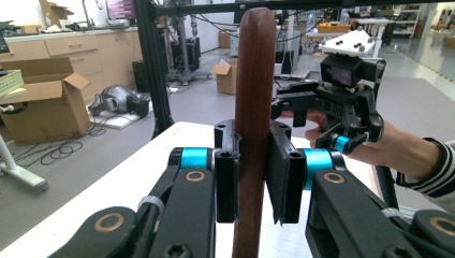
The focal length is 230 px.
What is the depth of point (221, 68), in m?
2.886
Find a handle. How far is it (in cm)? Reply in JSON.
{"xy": [258, 29], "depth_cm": 8.3}
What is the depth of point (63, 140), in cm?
204.9
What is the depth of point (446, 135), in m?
1.906
